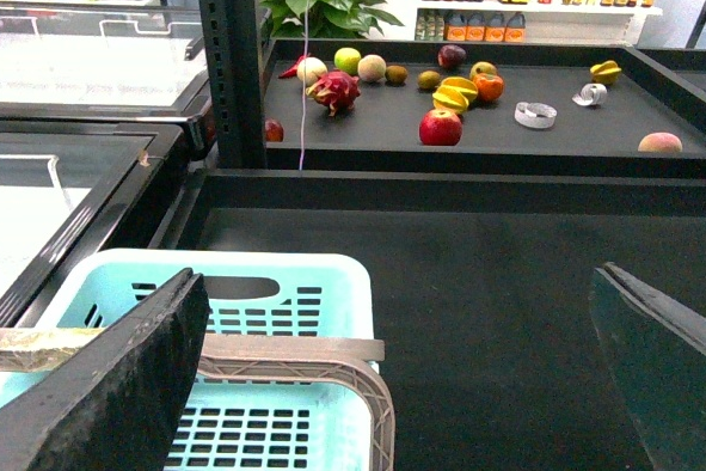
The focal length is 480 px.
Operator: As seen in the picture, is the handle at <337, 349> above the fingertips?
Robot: no
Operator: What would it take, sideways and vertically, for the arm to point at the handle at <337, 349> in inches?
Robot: left 0.6 inches, down 5.3 inches
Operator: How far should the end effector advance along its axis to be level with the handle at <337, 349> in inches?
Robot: 4.1 inches
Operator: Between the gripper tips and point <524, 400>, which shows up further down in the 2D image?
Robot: point <524, 400>
